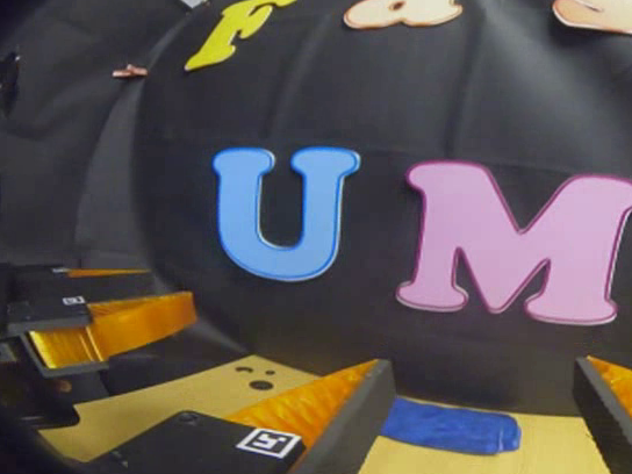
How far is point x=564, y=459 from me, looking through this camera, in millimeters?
418 mm.

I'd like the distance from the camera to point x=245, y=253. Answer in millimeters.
I'd estimate 762 mm.

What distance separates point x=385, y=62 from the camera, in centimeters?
That's 61.1 cm.

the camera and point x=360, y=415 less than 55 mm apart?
no

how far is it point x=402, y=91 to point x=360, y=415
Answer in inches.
It's about 24.8 in.

